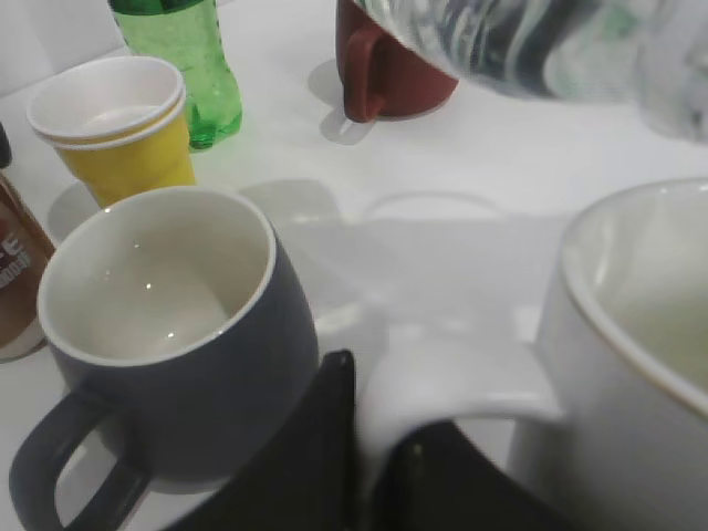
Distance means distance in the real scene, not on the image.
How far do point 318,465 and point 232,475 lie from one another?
0.145 m

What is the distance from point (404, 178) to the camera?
13.02 inches

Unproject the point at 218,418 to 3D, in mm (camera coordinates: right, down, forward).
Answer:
(-44, 56, 177)

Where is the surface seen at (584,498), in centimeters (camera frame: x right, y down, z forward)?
(3.7, 4.0, 8.8)

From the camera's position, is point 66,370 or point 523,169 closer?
point 66,370

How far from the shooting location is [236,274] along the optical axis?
23.1 cm

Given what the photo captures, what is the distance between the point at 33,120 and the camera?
0.828 ft

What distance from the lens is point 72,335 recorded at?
0.571ft

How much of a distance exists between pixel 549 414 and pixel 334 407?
0.034 m

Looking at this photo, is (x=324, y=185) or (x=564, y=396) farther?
(x=324, y=185)

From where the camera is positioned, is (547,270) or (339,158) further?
(339,158)

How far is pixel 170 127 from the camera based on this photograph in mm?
260

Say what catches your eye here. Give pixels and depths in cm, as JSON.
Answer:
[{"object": "red mug", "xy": [393, 71], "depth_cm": 35.0}]

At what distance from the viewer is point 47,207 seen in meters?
0.334

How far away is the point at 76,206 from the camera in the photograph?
1.092 feet

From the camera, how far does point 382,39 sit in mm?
334

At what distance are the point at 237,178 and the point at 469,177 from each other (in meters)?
0.144

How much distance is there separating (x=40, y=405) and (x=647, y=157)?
347 mm
